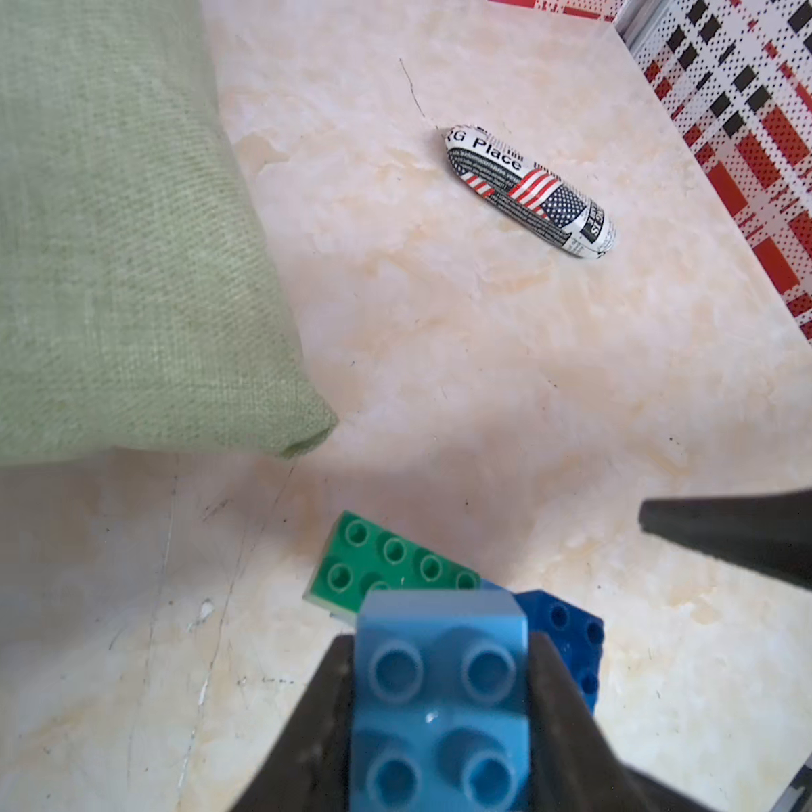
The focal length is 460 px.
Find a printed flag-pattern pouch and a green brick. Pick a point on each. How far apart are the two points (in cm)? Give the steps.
Printed flag-pattern pouch: pixel (518, 184), depth ≈ 35.6 cm
Green brick: pixel (373, 559), depth ≈ 17.5 cm
Gap in the image plane ≈ 23.2 cm
Depth gap = 35.6 - 17.5 = 18.1 cm
Distance = √(gap in the image plane² + depth gap²) = √(23.2² + 18.1²) = 29.4 cm
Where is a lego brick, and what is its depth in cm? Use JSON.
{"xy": [441, 644], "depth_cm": 8.0}
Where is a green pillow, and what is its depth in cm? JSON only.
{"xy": [31, 294], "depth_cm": 12.2}
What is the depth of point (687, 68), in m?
0.589
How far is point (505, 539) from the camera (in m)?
0.283
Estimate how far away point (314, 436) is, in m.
0.174
